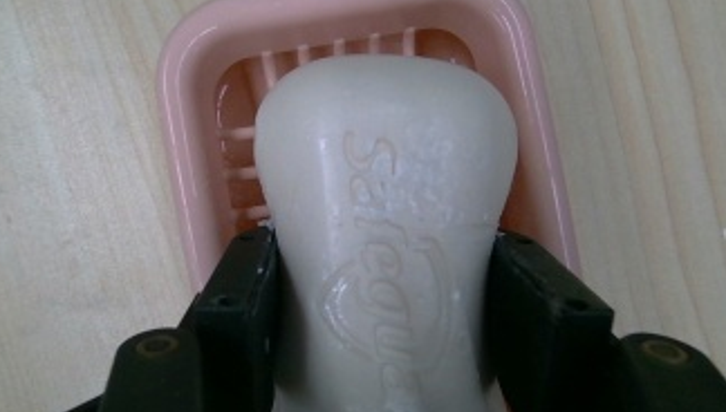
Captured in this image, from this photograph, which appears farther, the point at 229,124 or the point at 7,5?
the point at 7,5

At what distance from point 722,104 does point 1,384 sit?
22.4 cm

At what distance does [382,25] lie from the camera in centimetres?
11.0

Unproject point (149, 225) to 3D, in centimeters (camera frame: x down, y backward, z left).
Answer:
(0.5, -13.0, 5.9)

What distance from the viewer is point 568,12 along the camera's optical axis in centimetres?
14.9

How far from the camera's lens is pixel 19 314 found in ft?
0.408

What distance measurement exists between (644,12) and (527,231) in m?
0.087

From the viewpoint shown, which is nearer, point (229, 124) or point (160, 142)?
point (229, 124)

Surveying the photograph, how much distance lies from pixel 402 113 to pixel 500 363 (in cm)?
4.4

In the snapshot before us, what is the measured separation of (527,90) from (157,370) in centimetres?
9.3

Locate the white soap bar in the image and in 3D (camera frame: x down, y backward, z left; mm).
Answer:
[384, 260], at (8, -73, -3)

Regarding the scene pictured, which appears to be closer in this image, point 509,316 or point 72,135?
point 509,316

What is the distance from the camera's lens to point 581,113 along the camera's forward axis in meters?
0.149

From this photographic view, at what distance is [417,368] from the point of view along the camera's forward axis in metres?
0.072

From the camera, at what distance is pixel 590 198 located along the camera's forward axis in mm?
149

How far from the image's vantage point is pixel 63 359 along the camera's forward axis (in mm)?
125

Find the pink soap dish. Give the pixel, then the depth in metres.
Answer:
[193,160], 0.101 metres

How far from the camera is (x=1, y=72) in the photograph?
0.126m

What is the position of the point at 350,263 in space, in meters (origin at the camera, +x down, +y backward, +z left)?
(0.009, -0.073, 0.002)
